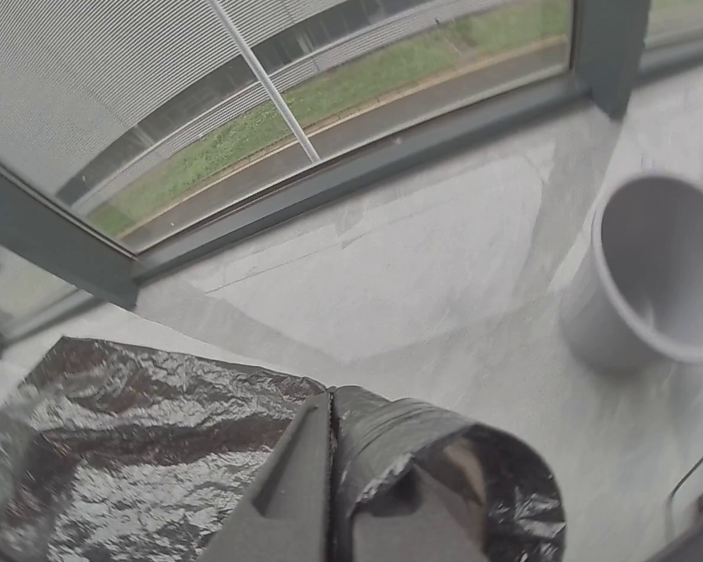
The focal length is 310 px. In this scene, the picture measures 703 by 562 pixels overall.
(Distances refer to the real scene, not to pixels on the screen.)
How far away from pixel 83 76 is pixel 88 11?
5.17 inches

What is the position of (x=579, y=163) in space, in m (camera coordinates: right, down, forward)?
(0.502, -0.238, 0.546)

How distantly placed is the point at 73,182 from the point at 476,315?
0.963 meters

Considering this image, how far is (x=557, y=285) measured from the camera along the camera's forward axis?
0.492 m

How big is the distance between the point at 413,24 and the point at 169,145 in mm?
584

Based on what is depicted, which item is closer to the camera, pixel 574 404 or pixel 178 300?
pixel 574 404

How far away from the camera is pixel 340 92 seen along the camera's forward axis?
56.9cm

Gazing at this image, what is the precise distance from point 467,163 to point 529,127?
0.194m

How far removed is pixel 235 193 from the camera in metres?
0.740

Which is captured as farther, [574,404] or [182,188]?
[182,188]

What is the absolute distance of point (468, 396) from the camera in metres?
0.483

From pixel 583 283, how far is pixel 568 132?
0.466 meters

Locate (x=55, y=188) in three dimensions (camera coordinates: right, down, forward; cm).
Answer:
(-75.8, -21.1, 55.3)

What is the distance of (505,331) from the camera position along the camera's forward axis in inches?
19.68

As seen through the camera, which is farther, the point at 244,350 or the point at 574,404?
the point at 244,350

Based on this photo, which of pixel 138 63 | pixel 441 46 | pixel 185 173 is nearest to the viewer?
pixel 138 63

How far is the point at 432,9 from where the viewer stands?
0.440 m

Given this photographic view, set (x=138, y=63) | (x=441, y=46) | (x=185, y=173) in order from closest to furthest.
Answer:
(x=138, y=63), (x=441, y=46), (x=185, y=173)

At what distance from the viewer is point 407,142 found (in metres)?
0.668

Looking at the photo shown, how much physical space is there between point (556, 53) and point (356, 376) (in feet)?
2.872

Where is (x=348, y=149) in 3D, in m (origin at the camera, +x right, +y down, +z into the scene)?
(-0.005, -0.319, 0.703)

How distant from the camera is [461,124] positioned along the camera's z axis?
0.635m

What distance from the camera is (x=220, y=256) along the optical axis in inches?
31.32
